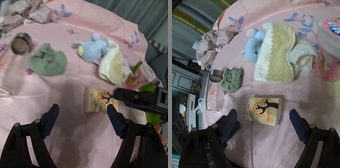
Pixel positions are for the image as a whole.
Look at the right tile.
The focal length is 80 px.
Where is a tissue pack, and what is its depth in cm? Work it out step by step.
Position in the image: (264, 112)
Edge pixels: (263, 123), (265, 97)
Size in the image = sqrt((265 - 263)**2 + (123 - 97)**2) = 26 px
Actual size ~ 5.1 cm
Depth = focal length * actual size / size in the image = 80 * 5.1 / 26 = 15.7 cm
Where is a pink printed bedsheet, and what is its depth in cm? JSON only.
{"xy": [270, 142], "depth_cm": 14.3}
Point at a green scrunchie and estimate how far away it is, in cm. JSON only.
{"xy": [231, 82], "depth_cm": 24.2}
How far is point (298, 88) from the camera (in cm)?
14.8
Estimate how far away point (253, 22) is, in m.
0.364
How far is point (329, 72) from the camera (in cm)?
9.6
